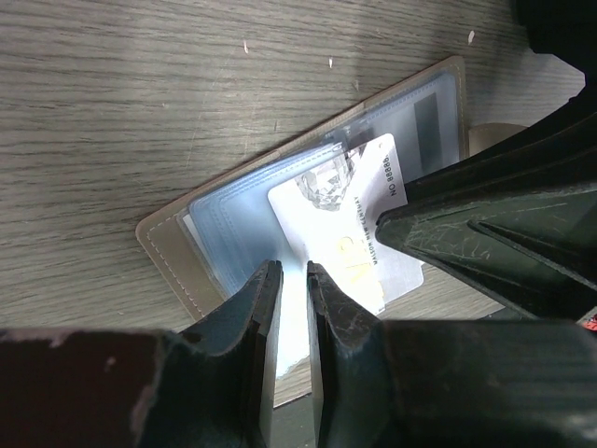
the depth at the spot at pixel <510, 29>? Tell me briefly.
The camera is 181 mm from the spot at pixel <510, 29>.
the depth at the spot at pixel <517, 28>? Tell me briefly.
The camera is 183 mm from the spot at pixel <517, 28>.
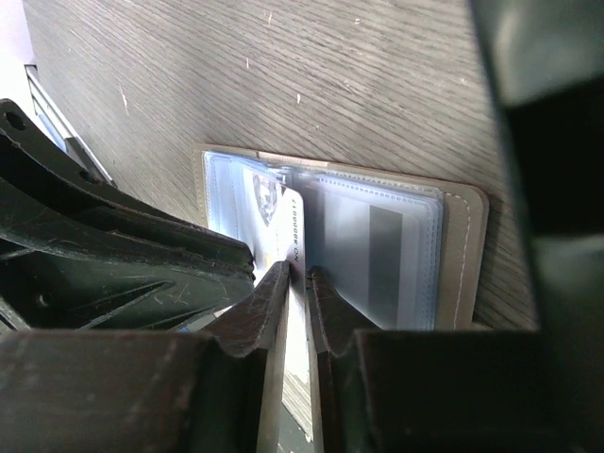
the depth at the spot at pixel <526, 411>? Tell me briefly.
The camera is 31 mm from the spot at pixel <526, 411>.
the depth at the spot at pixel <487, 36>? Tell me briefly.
The camera is 86 mm from the spot at pixel <487, 36>.
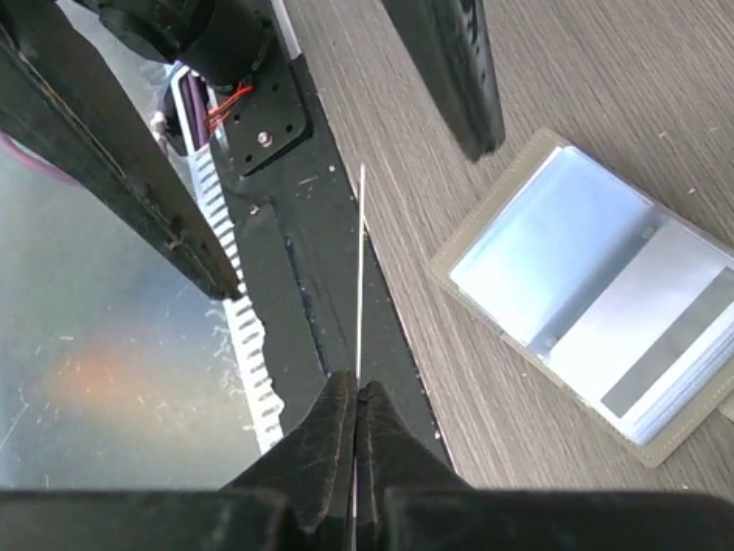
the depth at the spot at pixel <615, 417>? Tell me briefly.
The camera is 289 mm from the spot at pixel <615, 417>.
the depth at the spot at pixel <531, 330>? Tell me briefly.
The camera is 316 mm from the spot at pixel <531, 330>.
